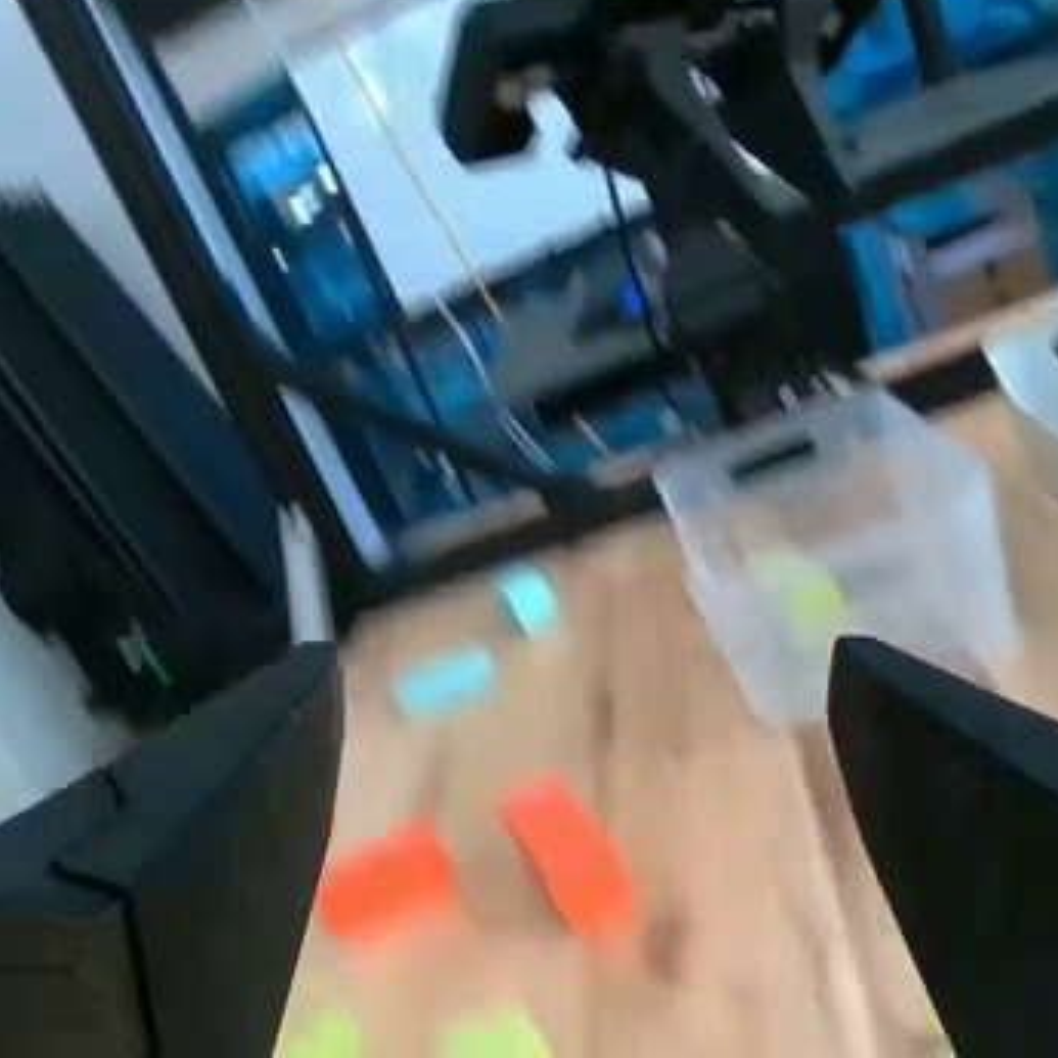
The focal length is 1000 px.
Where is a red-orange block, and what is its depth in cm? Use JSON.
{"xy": [568, 847], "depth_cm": 40.1}
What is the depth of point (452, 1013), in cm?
38.2
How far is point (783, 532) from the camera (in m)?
0.628
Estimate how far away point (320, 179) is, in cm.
277.3
